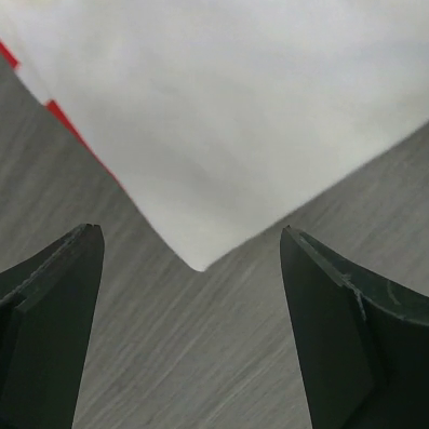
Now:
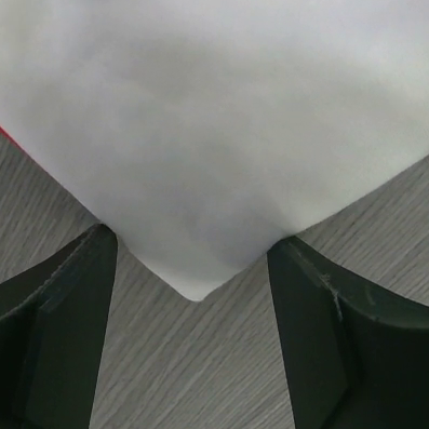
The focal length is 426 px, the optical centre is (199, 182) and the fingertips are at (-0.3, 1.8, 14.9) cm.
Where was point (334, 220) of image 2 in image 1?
[307, 211]
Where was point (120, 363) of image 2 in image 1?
[132, 326]
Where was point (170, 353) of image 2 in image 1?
[173, 319]
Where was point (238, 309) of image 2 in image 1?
[231, 282]
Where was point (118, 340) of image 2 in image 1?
[132, 305]
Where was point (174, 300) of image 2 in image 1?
[180, 272]
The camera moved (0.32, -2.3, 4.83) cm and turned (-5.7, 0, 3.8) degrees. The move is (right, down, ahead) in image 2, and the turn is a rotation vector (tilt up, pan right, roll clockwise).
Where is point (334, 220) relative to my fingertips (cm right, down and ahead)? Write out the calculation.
In image 1: (307, 211)
Lens distortion: small
Without the rotation = (307, 211) rotated by (5.7, 0, -3.8) degrees = (307, 161)
Shift in y = 161 - 220 = -59 px
Pixels from centre = 161 - 182 = -21 px
Depth = (focal length · move down - pixels from centre · move ahead) / shift = (426 · (-2.3) - (-21) · 4.83) / (-59) = (-979.8 - (-101.43)) / (-59) = -878.37 / (-59) = 14.9 cm
Right of the camera = (x - centre x) · depth / focal length = (334 - 199) · 14.9 / 426 = 4.7 cm
Down from the camera = (y - centre y) · depth / focal length = (220 - 182) · 14.9 / 426 = 1.3 cm
Offset = (right, down, depth) - fingertips = (4.7, 1.3, 14.9) - (-0.3, 1.8, 14.9) = (5.0, -0.5, 0.0) cm
Is that point where the fingertips would close? no
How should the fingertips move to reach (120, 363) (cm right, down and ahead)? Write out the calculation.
In image 1: (132, 326)
Lens distortion: small
Without the rotation = (132, 326) rotated by (5.7, 0, -3.8) degrees = (142, 284)
Shift in y = 284 - 363 = -79 px
Pixels from centre = 284 - 182 = 102 px
Depth = (focal length · move down - pixels from centre · move ahead) / shift = (426 · (-2.3) - 102 · 4.83) / (-79) = (-979.8 - 492.66) / (-79) = -1472.46 / (-79) = 18.6 cm
Right of the camera = (x - centre x) · depth / focal length = (120 - 199) · 18.6 / 426 = -3.4 cm
Down from the camera = (y - centre y) · depth / focal length = (363 - 182) · 18.6 / 426 = 7.9 cm
Offset = (right, down, depth) - fingertips = (-3.4, 7.9, 18.6) - (-0.3, 1.8, 14.9) = (-3.1, 6.1, 3.7) cm
Is that point where the fingertips would close? no
